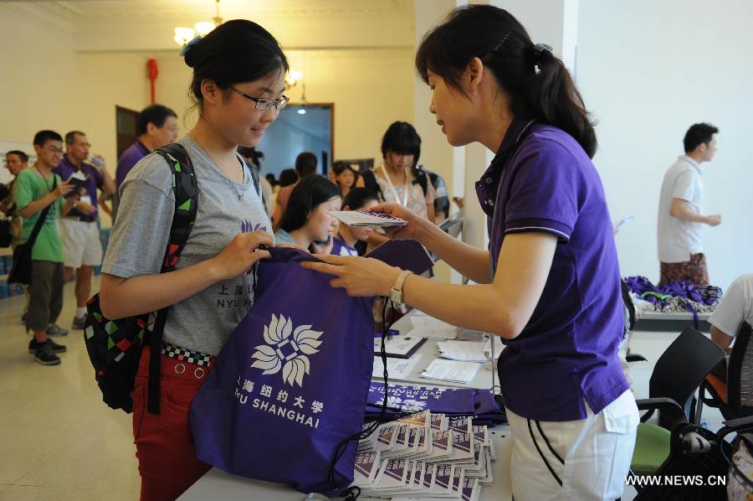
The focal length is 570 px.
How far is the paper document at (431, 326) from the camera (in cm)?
254.3
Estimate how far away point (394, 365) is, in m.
2.006
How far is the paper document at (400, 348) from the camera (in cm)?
223.8
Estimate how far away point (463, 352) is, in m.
2.186
